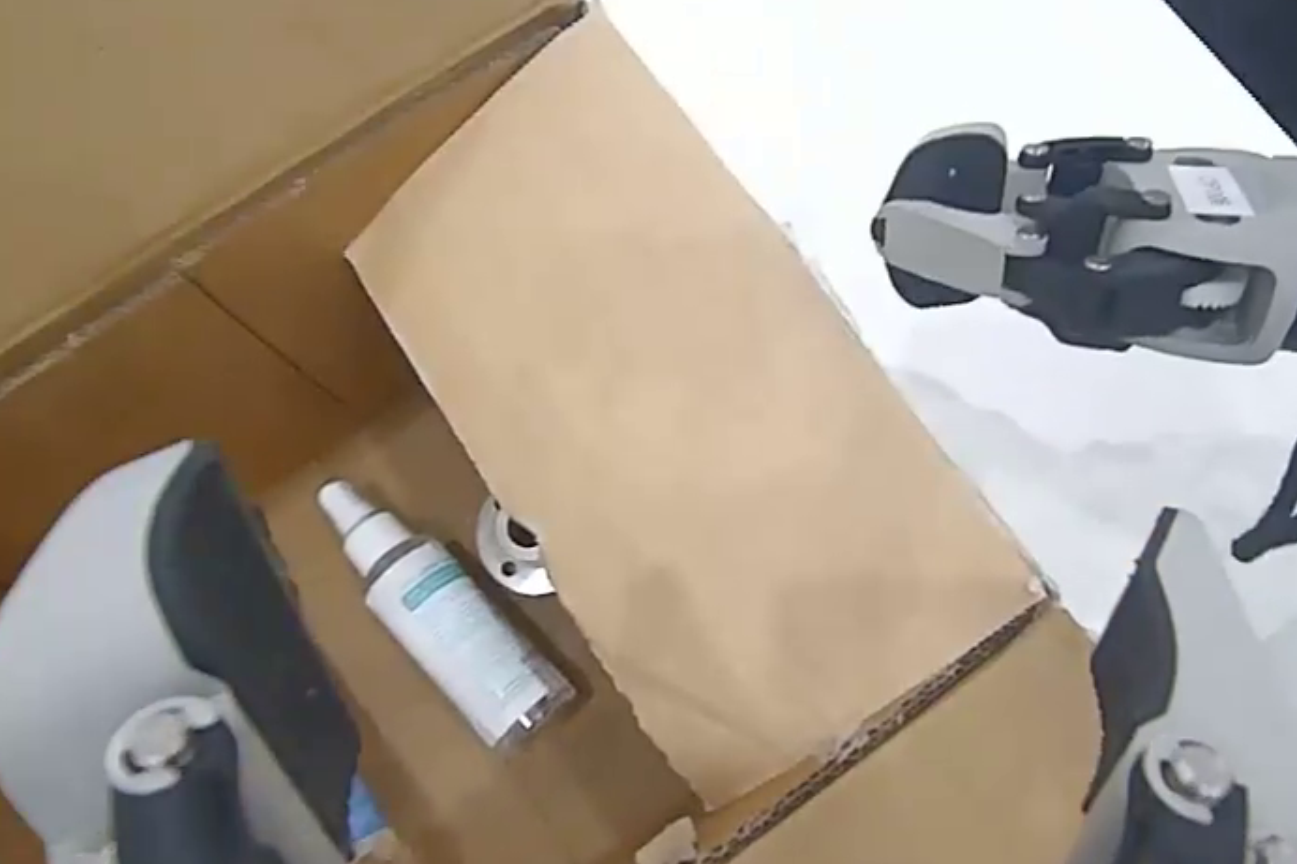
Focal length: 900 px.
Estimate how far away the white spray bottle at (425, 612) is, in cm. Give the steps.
True size ≈ 4.1 cm
Edges: (394, 640), (470, 573)
Apparent size = √((470 - 394)² + (640 - 573)²) = 101 px
Depth = focal length · true size / apparent size = 900 · 4.1 / 101 = 36.5 cm
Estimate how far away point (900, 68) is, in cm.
46.1
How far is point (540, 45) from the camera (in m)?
0.278
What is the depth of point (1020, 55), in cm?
46.2
